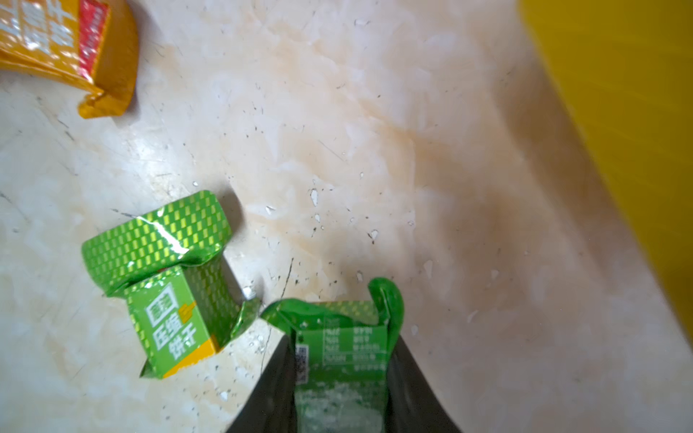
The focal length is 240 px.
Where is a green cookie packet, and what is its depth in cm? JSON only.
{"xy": [152, 262], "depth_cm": 11.0}
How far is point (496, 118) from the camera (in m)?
0.143
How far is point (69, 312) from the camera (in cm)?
12.2
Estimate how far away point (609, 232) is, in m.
0.159
